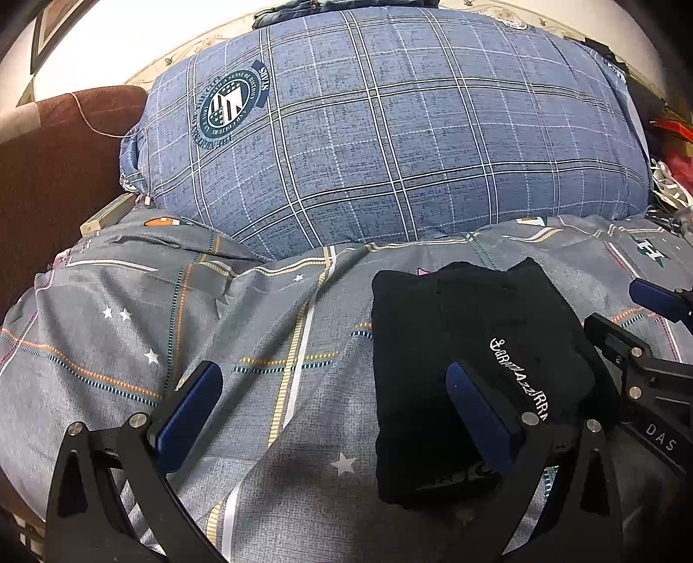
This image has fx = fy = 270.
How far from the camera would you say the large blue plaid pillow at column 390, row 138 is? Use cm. 35.1 cm
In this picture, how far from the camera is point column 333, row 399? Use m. 0.175 m
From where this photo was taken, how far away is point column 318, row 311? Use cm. 28.5 cm
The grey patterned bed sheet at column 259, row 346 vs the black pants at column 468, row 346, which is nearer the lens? the black pants
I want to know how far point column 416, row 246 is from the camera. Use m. 0.365 m
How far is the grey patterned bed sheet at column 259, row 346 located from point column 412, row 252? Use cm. 23.1 cm
